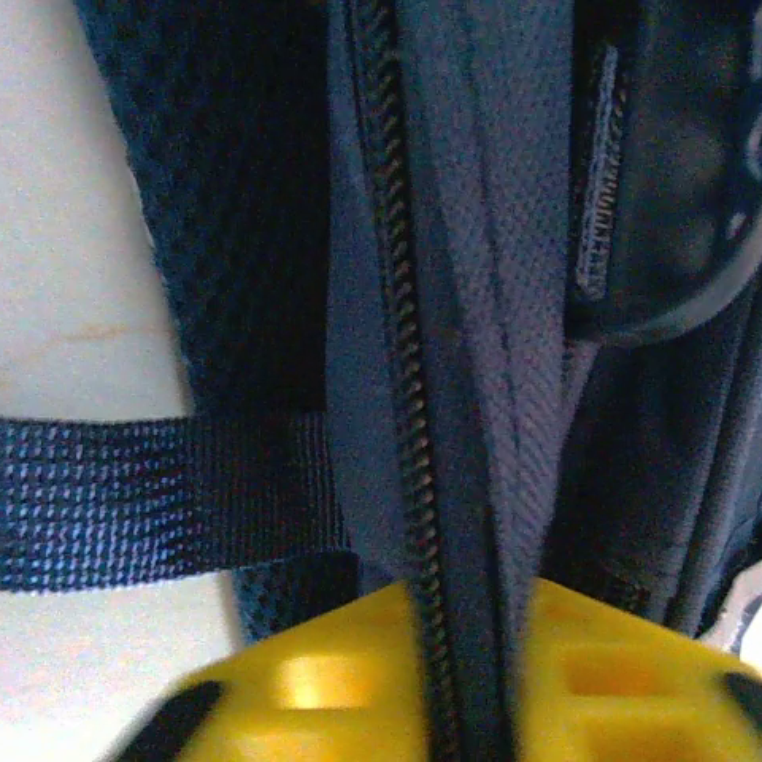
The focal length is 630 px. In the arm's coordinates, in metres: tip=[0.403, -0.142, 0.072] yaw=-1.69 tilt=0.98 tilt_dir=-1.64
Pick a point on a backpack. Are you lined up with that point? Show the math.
Backpack: at (504, 262)
Going straight down, the gripper lands at: (332, 539)
Offset right in the image: about 0.000 m
Offset up in the image: about 0.053 m
Image right, in the arm's axes = (cos(yaw), sin(yaw)) = (cos(-1.69), sin(-1.69)) = (-0.119, -0.993)
Image up, in the arm's axes = (-sin(yaw), cos(yaw)) = (0.993, -0.119)
Move = offset right * image right + offset up * image up = 0.000 * (-0.119, -0.993) + 0.053 * (0.993, -0.119) = (0.053, -0.006) m
Goal = tip + move = (0.403, -0.142) + (0.053, -0.006) = (0.456, -0.148) m
Distance to move = sqrt(0.053^2 + (-0.006)^2) = 0.053 m
Lined up (within 0.02 m)? 0.053 >= 0.02, so no
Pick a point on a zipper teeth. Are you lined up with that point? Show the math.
Zipper teeth: at (377, 64)
Going straight down, the gripper lands at: (332, 539)
Offset right in the image: about -0.006 m (as if seen from straight overhead; perspective puts the point's pixel right of the landing spot)
Offset up in the image: about 0.074 m
Image right, in the arm's axes = (cos(yaw), sin(yaw)) = (cos(-1.69), sin(-1.69)) = (-0.119, -0.993)
Image up, in the arm's axes = (-sin(yaw), cos(yaw)) = (0.993, -0.119)
Move = offset right * image right + offset up * image up = -0.006 * (-0.119, -0.993) + 0.074 * (0.993, -0.119) = (0.074, -0.003) m
Goal = tip + move = (0.403, -0.142) + (0.074, -0.003) = (0.477, -0.145) m
Distance to move = sqrt(0.074^2 + (-0.003)^2) = 0.074 m
Lined up (within 0.02 m)? 0.074 >= 0.02, so no
